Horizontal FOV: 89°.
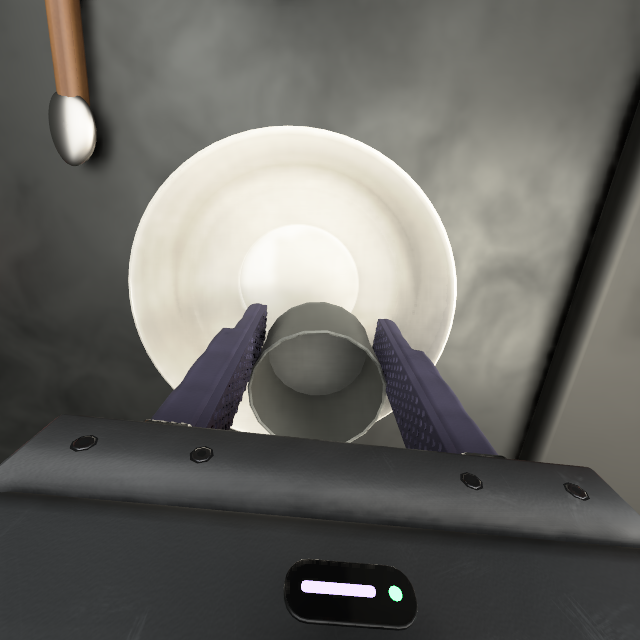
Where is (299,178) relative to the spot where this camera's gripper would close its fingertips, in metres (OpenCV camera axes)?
(-0.014, -0.100, 0.007)

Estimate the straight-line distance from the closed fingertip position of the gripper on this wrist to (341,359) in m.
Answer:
0.03

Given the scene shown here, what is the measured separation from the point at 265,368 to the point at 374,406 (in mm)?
70

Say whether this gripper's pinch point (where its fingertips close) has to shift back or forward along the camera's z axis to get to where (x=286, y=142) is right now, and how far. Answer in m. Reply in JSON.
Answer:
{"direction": "back", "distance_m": 0.033}

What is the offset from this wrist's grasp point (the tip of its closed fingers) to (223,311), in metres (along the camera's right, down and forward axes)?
(-0.077, -0.012, 0.049)

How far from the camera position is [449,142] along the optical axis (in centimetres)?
23.1

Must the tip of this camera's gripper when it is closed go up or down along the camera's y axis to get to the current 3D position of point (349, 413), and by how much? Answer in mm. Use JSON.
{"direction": "down", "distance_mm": 51}

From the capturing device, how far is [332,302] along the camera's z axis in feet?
0.86

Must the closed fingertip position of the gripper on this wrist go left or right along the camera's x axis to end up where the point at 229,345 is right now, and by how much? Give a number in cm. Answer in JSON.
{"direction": "left", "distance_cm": 4.0}

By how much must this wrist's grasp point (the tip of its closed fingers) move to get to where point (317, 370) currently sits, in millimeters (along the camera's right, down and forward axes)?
(-2, 28, 8)

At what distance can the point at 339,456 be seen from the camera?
0.07m

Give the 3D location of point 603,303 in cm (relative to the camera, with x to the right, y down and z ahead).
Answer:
(21.7, -1.3, 24.7)

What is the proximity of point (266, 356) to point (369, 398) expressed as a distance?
6.9 cm

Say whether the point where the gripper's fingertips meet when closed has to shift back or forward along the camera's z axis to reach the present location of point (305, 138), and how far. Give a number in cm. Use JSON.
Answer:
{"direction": "back", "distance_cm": 3.8}

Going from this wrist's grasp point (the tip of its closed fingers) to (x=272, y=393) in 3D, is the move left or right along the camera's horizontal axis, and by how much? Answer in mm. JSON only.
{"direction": "left", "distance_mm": 30}

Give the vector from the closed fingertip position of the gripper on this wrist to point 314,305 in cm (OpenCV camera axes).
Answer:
(-0.4, -1.5, -0.9)

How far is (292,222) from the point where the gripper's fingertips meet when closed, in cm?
8.8

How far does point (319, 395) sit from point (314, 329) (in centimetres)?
8.2

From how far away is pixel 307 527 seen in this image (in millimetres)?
55

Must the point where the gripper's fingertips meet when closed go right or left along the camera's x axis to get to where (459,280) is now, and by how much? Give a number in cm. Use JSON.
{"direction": "right", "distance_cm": 11.4}
